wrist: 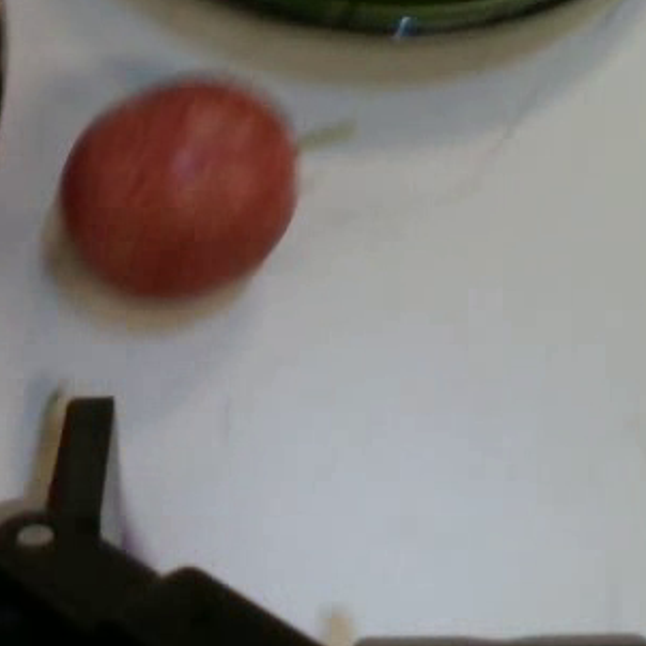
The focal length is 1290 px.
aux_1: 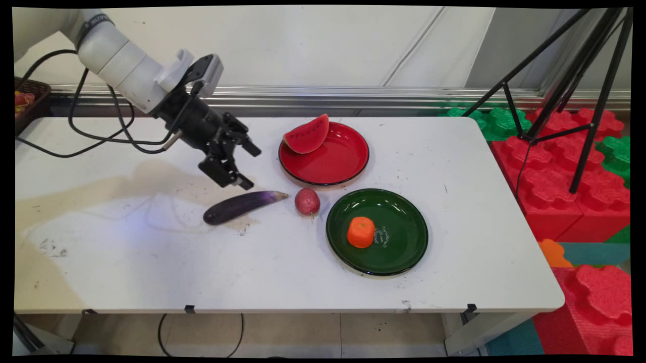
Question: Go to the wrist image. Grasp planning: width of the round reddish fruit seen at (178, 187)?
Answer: 6.5 centimeters

